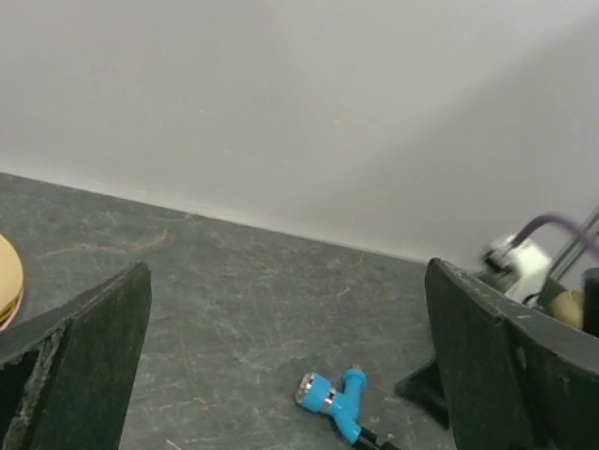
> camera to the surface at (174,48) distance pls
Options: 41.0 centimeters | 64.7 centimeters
64.7 centimeters
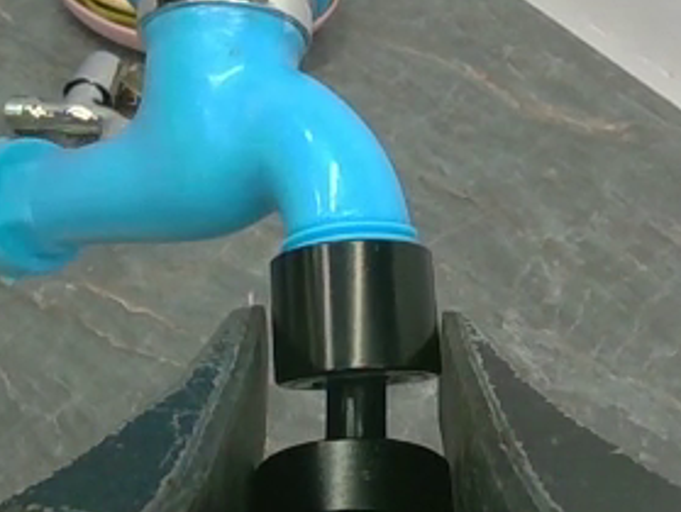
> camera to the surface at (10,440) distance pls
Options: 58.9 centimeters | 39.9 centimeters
39.9 centimeters
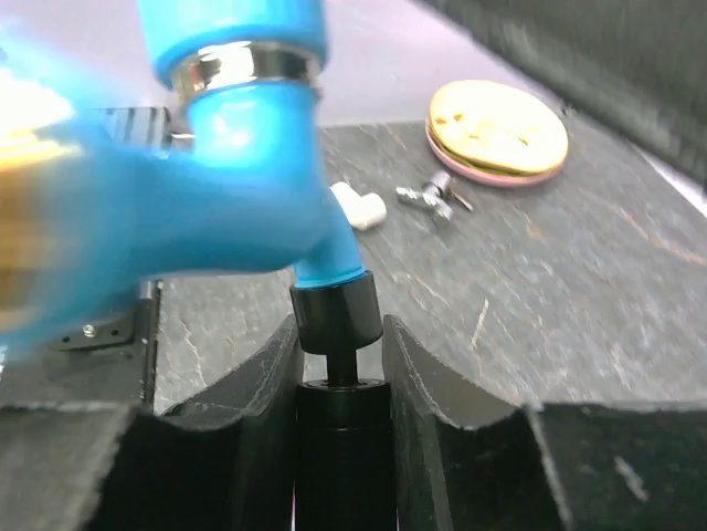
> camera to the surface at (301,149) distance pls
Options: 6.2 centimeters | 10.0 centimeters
10.0 centimeters
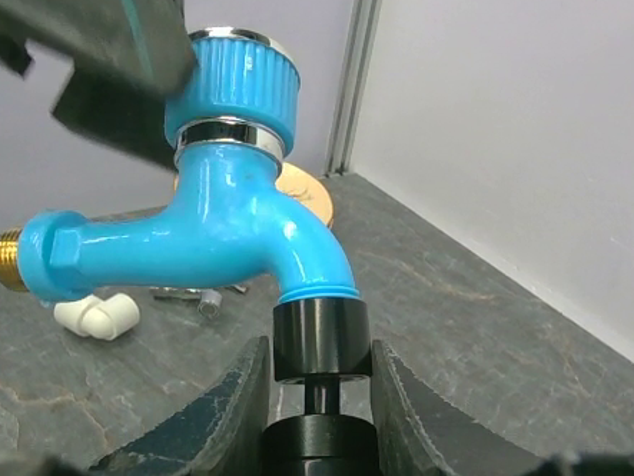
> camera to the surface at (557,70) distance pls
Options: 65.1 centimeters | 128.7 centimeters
65.1 centimeters
